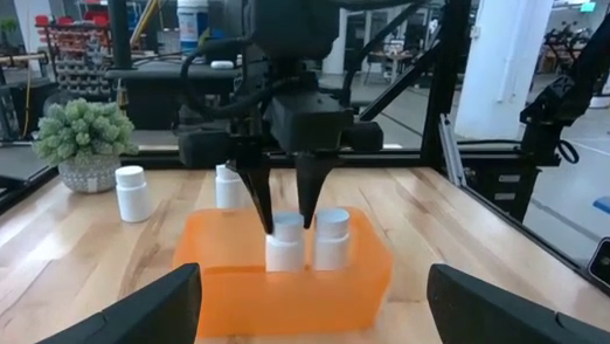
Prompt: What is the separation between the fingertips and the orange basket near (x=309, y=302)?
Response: around 22.8 centimetres

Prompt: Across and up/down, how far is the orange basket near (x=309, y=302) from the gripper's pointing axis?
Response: 1.2 centimetres to the right / 12.9 centimetres down

